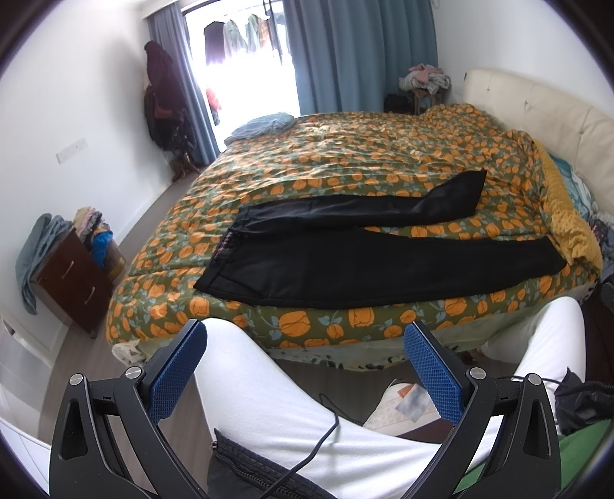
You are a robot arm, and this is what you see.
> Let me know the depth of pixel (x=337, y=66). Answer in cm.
187.6 centimetres
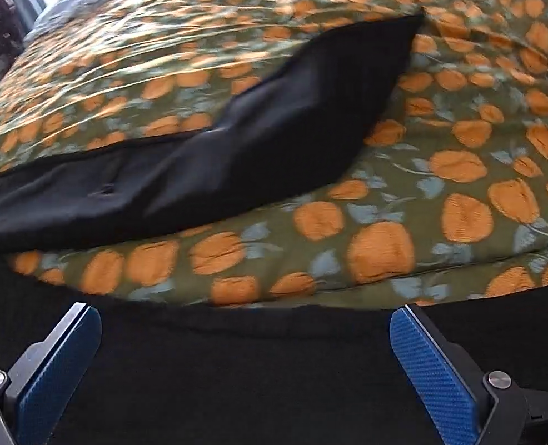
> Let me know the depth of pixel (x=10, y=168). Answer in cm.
37.0 centimetres
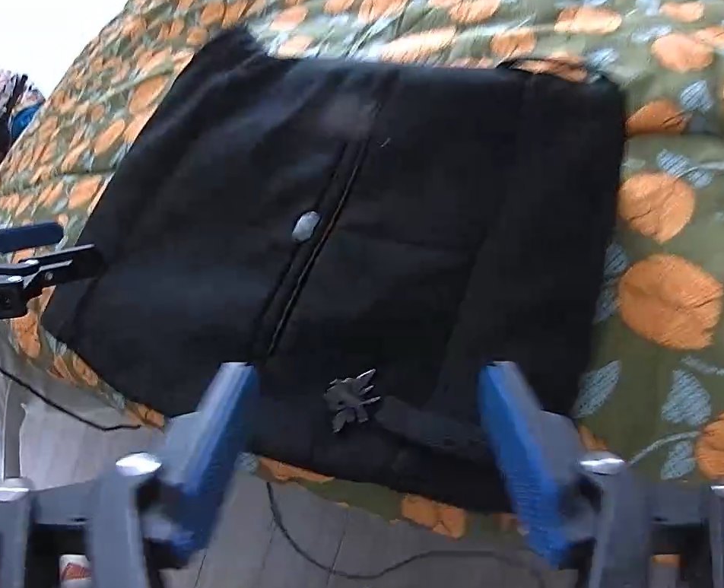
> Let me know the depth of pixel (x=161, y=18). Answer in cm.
55.4 centimetres
